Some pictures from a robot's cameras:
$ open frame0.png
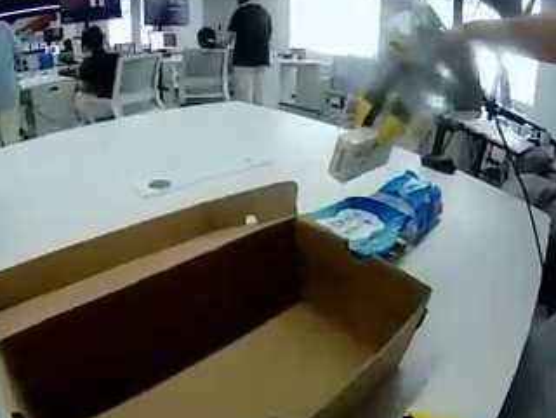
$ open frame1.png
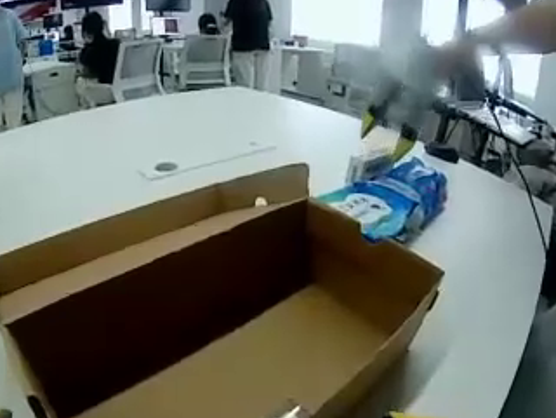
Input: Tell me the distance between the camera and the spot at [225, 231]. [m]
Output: 0.29
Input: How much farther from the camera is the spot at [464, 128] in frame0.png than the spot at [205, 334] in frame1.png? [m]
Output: 0.68
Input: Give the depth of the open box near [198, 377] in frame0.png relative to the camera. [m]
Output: 0.27
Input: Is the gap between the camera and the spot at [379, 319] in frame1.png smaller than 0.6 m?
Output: Yes
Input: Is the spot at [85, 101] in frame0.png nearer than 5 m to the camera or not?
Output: Yes
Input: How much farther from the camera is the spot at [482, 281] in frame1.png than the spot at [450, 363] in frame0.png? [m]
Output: 0.11
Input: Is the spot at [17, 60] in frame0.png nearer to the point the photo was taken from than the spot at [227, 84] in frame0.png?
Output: Yes
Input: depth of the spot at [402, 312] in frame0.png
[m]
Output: 0.30
